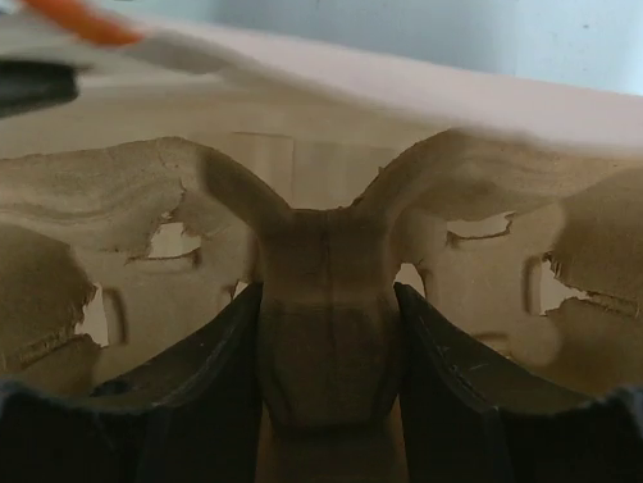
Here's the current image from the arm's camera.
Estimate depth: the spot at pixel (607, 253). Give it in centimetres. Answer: It's roughly 14.1 centimetres from the lens.
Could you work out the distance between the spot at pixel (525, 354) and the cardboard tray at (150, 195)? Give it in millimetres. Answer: roughly 120 millimetres
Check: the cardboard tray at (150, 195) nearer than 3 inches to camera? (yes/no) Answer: No.
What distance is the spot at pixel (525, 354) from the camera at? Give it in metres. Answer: 0.154 metres or so.
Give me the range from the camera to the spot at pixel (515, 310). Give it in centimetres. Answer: Approximately 15.4 centimetres.
